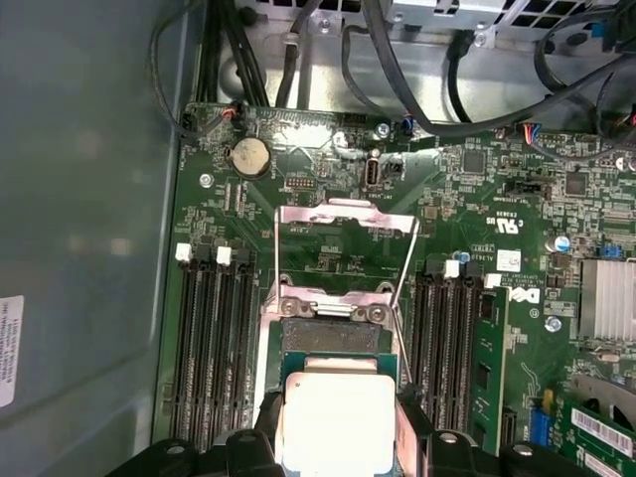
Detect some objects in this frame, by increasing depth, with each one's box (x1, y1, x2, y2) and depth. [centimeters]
1. black cable: [362, 0, 636, 137]; 17.1 cm
2. black cable: [149, 0, 224, 138]; 18.0 cm
3. black memory slot: [230, 264, 253, 428]; 20.6 cm
4. black memory slot: [170, 265, 198, 439]; 20.7 cm
5. silver heatsink: [579, 260, 636, 342]; 20.7 cm
6. metal CPU socket bracket: [253, 199, 420, 419]; 20.7 cm
7. black cable: [534, 7, 615, 120]; 20.7 cm
8. black memory slot: [191, 265, 216, 450]; 20.9 cm
9. black memory slot: [440, 279, 463, 429]; 20.9 cm
10. black memory slot: [210, 263, 236, 438]; 20.9 cm
11. black memory slot: [458, 278, 479, 429]; 20.9 cm
12. black memory slot: [428, 276, 450, 427]; 20.9 cm
13. black memory slot: [410, 273, 429, 387]; 21.1 cm
14. green expansion card: [154, 107, 636, 452]; 21.5 cm
15. black cable: [446, 30, 474, 123]; 22.7 cm
16. black cable: [219, 0, 269, 106]; 23.0 cm
17. black cable: [275, 0, 323, 107]; 23.4 cm
18. black cable: [195, 2, 219, 102]; 23.4 cm
19. black cable: [202, 2, 223, 102]; 23.4 cm

